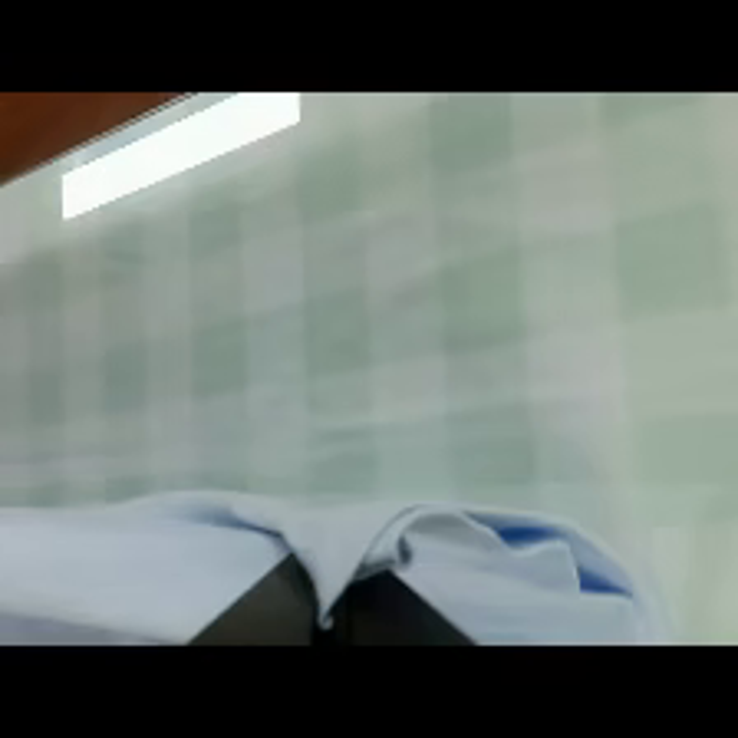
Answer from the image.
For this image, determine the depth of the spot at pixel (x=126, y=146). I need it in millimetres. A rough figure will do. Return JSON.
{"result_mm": 488}
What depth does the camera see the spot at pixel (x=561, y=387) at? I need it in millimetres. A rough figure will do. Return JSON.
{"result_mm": 322}
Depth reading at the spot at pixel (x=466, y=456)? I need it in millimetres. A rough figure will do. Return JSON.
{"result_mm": 342}
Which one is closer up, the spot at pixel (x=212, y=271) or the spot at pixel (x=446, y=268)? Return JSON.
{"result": "spot at pixel (x=446, y=268)"}
